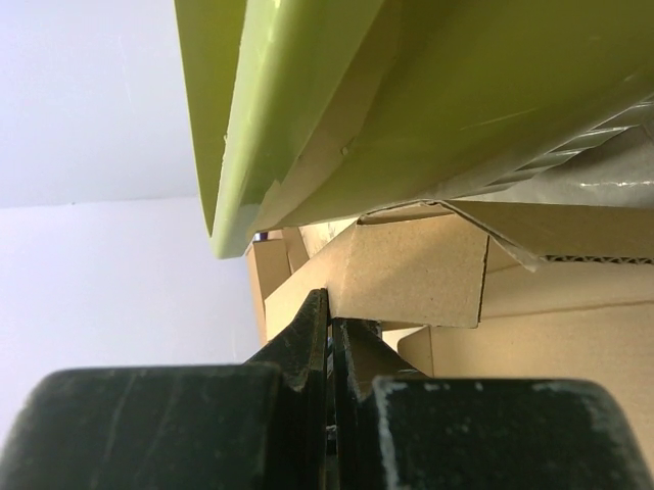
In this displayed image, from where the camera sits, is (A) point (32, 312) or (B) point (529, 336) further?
(A) point (32, 312)

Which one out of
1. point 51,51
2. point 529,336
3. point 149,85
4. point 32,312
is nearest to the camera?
point 529,336

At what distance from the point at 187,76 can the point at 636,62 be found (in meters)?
0.209

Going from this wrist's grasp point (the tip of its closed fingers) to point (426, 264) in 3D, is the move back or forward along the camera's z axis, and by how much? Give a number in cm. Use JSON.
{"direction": "back", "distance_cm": 3.9}

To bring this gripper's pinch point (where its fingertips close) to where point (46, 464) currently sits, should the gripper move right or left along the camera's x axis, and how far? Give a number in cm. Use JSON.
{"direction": "left", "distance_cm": 2.0}

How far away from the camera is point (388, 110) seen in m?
0.075

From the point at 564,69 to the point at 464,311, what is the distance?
59 millimetres

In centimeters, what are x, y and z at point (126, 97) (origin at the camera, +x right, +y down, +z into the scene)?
(-31.5, -23.2, 60.0)

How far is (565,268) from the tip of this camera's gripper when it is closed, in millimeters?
133

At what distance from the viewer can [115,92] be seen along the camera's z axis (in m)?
0.587

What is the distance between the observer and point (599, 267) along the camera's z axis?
0.617 ft

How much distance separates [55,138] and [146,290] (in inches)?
12.32

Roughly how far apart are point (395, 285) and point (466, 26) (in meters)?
0.066

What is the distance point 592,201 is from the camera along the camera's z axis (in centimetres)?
18.7

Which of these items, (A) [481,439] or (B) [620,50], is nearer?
(A) [481,439]

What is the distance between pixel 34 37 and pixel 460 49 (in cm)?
61.0

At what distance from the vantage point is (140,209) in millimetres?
854

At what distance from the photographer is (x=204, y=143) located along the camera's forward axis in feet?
0.711

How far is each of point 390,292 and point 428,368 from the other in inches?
9.88

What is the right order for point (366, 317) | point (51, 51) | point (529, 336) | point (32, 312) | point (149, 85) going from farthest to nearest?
1. point (32, 312)
2. point (149, 85)
3. point (51, 51)
4. point (529, 336)
5. point (366, 317)

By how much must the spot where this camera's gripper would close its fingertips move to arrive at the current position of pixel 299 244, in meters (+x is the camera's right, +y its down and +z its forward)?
(-0.055, -0.029, 0.496)

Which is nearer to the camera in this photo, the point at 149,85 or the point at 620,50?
the point at 620,50

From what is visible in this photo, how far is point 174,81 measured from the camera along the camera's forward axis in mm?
595

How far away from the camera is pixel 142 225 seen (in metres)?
0.843

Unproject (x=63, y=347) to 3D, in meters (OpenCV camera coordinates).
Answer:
(-0.490, 0.174, 0.717)

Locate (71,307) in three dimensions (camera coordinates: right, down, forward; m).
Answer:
(-0.494, 0.106, 0.744)

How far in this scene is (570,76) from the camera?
0.285ft
